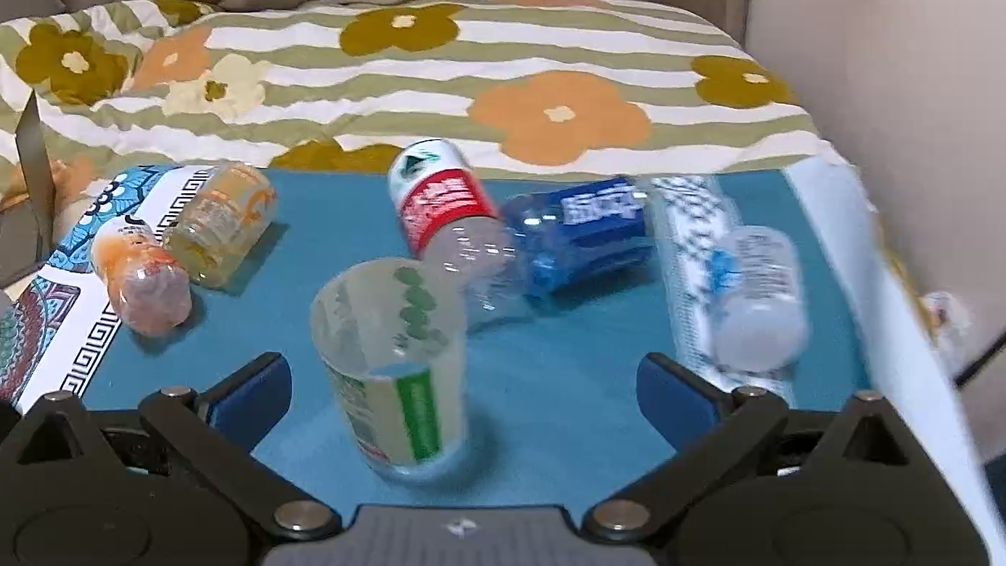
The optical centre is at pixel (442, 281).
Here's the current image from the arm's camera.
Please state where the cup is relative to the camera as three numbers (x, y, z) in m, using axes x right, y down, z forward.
(-0.029, 0.040, 0.222)

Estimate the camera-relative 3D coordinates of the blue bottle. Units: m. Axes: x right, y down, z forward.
(0.077, 0.001, 0.319)

